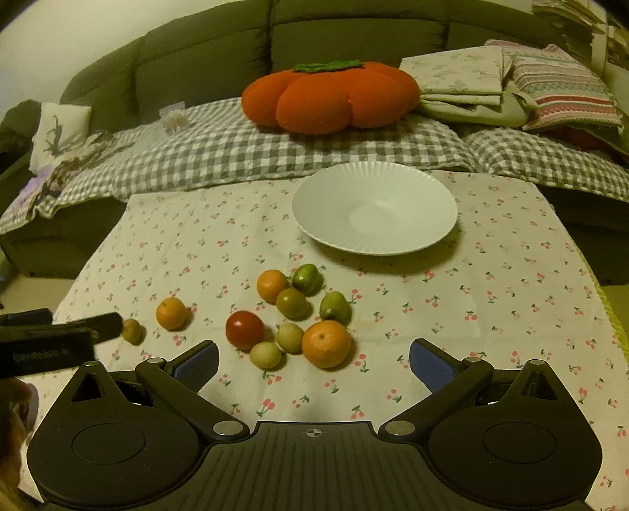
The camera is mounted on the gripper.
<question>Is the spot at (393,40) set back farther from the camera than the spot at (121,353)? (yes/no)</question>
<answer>Yes</answer>
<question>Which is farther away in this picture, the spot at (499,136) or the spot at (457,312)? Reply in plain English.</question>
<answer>Of the pair the spot at (499,136) and the spot at (457,312), the one farther out is the spot at (499,136).</answer>
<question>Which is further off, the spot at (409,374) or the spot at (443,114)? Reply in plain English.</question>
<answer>Of the two, the spot at (409,374) and the spot at (443,114), the farther is the spot at (443,114).</answer>
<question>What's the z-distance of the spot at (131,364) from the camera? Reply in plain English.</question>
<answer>Along the camera's viewing axis, the spot at (131,364) is 10.6 inches out.</answer>
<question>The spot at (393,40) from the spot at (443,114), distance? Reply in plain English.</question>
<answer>The spot at (443,114) lies at a distance from the spot at (393,40) of about 15.6 inches.</answer>
